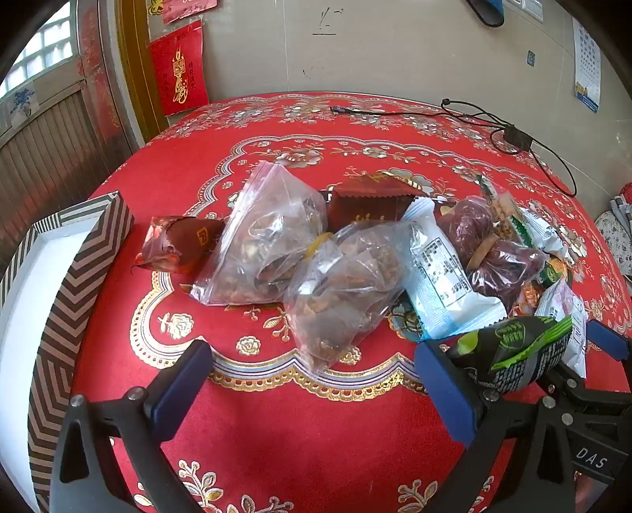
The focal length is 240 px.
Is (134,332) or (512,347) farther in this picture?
(134,332)

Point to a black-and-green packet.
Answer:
(518, 351)

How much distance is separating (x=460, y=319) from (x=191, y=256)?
0.457 feet

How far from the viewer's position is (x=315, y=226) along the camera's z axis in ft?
0.37

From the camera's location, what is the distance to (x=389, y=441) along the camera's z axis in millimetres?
86

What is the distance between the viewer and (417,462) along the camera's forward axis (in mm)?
78

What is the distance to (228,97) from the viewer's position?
0.48 meters

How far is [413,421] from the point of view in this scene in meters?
0.09

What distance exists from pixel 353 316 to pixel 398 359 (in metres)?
0.04

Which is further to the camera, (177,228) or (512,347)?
(177,228)

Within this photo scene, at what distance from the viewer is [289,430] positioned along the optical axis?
0.299ft

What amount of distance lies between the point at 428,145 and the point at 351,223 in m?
0.25

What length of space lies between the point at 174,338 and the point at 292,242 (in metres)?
0.09

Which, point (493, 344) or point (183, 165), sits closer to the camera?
point (493, 344)

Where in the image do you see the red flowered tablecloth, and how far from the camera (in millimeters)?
[261,426], 92 millimeters

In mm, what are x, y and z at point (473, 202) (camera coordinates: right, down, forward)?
(99, -42, 119)

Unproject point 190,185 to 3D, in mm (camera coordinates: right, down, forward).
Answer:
(-120, -87, 209)

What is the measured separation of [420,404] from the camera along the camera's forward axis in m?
0.10

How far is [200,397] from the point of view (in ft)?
0.32
